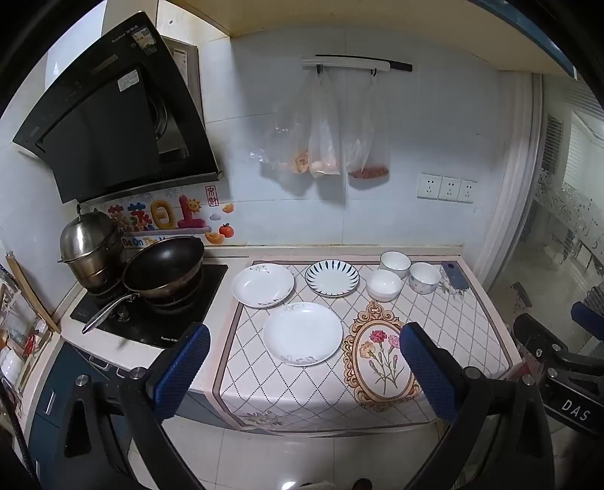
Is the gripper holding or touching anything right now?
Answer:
No, the gripper is open and isn't holding anything.
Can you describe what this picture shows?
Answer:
It shows a kitchen counter with plates and bowls on a patterned tablecloth, beside a stove with a pan and a pot under a black range hood, with plastic bags hanging on the wall.
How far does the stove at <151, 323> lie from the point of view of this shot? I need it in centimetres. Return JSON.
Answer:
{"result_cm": 60.4}
